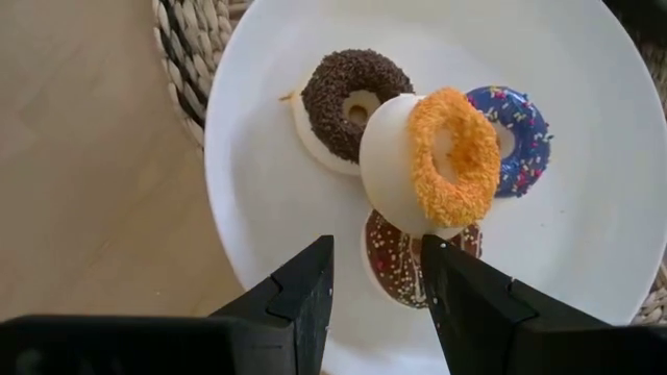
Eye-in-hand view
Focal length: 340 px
Operator: Scanning this image right to left, as in Arabic, would you reach the white plate seen at (575, 235) before or after the centre? Answer in JSON.
Robot: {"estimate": "before"}
Operator: If someone accidentally deleted half the image and the part of the white plate seen at (575, 235) vanished, which half went, left or right? Answer in JSON.
Robot: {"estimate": "right"}
